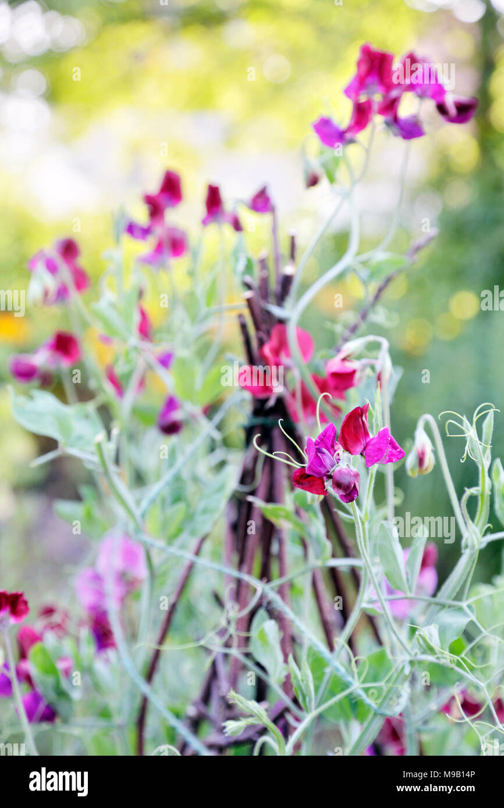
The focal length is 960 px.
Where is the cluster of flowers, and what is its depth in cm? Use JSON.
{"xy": [390, 96], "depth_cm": 62.4}
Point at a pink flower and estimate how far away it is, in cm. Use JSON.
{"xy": [158, 225], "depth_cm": 76.6}
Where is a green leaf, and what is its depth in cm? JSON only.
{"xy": [56, 418], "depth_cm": 66.2}
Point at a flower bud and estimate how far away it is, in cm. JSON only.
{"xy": [421, 455], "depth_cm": 56.2}
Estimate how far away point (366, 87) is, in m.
0.623
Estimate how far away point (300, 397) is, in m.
0.638
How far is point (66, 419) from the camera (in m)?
0.663
